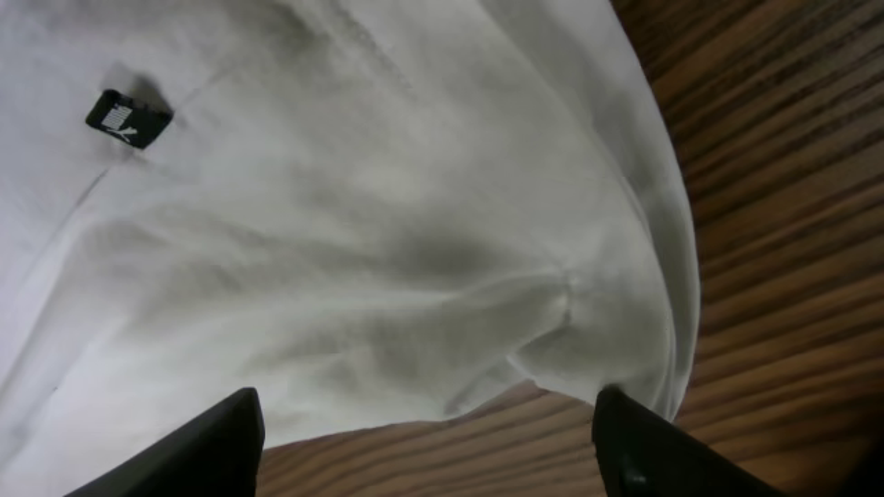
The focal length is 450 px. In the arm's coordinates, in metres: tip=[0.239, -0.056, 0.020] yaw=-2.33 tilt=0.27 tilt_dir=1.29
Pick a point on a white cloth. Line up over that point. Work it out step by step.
White cloth: at (379, 243)
Going straight down, the gripper lands at: (462, 326)
Gap right in the image ≈ -0.023 m
Gap up in the image ≈ 0.021 m
Image right, in the arm's axes = (cos(yaw), sin(yaw)) = (cos(-2.33), sin(-2.33)) = (-0.688, -0.725)
Image up, in the arm's axes = (-sin(yaw), cos(yaw)) = (0.725, -0.688)
Move = gap right × image right + gap up × image up = -0.023 × (-0.688, -0.725) + 0.021 × (0.725, -0.688) = (0.031, 0.002) m
Goal = tip + move = (0.239, -0.056) + (0.031, 0.002) = (0.270, -0.054) m
Distance to move = √(0.031² + 0.002²) = 0.031 m
Already lined up (within 0.02 m)? 0.031 ≥ 0.02, so no
